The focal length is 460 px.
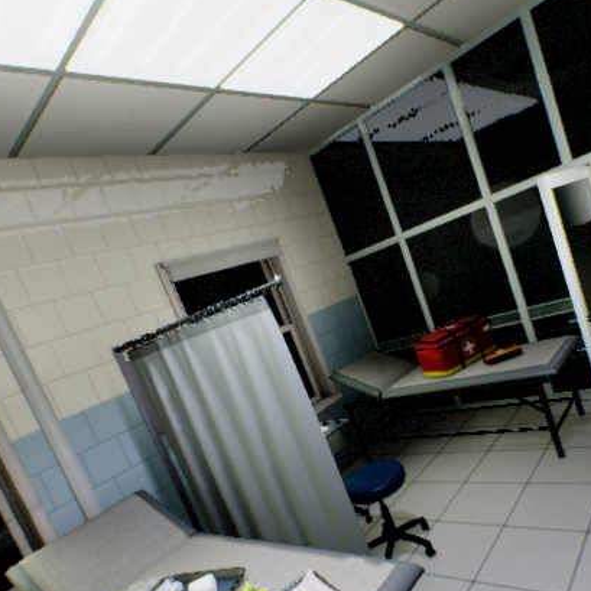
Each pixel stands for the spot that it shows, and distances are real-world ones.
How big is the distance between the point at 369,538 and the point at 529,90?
12.3 feet

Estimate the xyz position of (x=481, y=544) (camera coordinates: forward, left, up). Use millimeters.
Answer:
(2554, -1142, -1526)

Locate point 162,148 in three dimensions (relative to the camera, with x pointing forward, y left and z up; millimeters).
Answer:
(4037, 1024, 1141)

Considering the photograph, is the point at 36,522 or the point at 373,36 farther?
the point at 373,36

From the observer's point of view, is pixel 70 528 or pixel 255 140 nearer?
pixel 70 528

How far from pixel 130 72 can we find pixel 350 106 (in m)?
2.25

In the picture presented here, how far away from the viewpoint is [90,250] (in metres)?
3.58

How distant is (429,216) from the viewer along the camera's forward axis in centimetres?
462

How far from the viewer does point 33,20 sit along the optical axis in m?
2.30

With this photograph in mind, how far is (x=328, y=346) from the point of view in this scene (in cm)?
491

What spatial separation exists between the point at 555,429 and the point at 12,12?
3.83m

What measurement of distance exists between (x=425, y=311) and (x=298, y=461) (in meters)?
2.99

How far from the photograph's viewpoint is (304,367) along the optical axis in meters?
4.76

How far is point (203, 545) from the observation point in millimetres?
2460

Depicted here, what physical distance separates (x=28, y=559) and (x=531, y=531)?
2858mm

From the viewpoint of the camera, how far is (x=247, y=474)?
8.54ft

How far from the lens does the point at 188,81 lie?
10.5 ft

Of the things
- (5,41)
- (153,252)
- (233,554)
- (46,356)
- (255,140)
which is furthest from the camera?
(255,140)

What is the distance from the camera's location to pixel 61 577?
8.04 feet

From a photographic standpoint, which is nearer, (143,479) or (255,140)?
(143,479)

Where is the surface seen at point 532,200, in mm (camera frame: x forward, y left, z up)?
(3919, -2073, 819)

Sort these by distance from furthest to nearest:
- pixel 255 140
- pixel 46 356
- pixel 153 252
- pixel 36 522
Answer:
pixel 255 140
pixel 153 252
pixel 46 356
pixel 36 522

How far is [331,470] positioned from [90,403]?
1900mm
